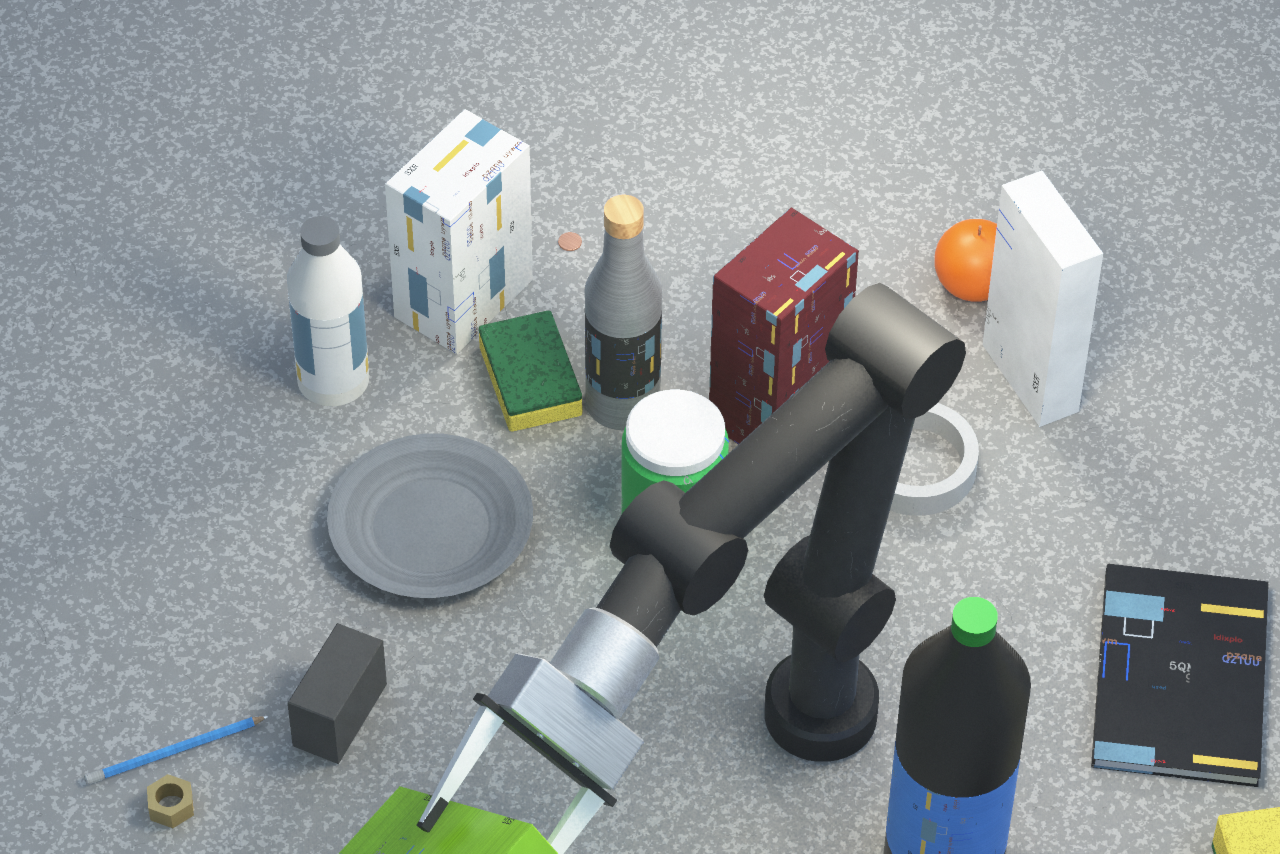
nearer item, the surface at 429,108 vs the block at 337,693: The block at 337,693.
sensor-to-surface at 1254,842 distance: 8.9 feet.
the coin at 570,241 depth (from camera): 10.3 feet.
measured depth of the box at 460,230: 9.7 feet.
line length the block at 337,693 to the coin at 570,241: 1.7 feet.
